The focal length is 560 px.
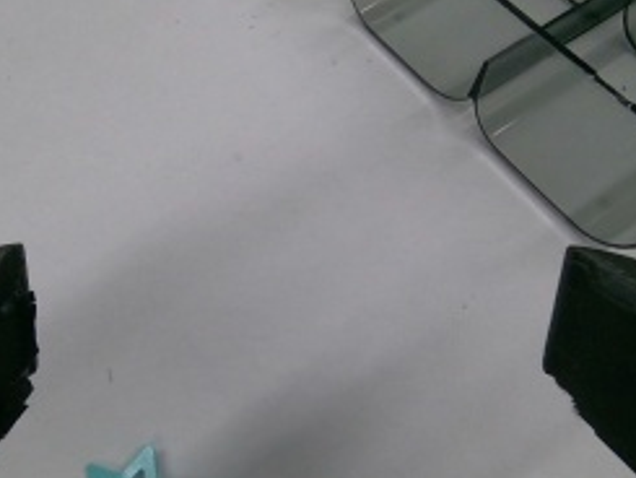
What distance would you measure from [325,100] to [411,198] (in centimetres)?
4.4

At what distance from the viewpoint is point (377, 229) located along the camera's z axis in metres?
0.166

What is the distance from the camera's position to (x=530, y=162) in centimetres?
17.4

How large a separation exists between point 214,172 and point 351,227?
4.5 cm

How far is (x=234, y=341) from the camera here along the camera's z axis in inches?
5.93

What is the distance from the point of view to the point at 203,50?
0.192 metres

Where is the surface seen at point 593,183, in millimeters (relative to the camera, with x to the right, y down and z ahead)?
(78, -16, 172)

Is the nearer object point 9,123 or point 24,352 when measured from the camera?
point 24,352

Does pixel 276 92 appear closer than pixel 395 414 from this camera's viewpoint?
No

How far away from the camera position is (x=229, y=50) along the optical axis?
19.2 centimetres

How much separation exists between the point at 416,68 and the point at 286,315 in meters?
0.091

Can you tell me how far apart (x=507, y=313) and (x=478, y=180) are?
0.134 feet

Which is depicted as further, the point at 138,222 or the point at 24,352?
the point at 138,222

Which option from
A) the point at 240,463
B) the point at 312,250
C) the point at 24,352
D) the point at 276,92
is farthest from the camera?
the point at 276,92

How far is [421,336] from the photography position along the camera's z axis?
0.153 metres

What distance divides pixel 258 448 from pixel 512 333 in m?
0.073

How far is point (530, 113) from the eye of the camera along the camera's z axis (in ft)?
0.595

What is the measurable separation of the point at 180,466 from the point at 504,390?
0.277ft

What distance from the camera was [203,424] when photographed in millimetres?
141

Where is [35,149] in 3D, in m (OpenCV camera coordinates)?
(-0.092, -0.029, 0.174)

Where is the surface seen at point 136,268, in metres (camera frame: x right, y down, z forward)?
(-0.053, 0.009, 0.158)

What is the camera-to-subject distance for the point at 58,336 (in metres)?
0.149

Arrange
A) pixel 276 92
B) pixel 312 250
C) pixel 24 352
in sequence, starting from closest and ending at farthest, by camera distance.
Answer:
pixel 24 352 → pixel 312 250 → pixel 276 92
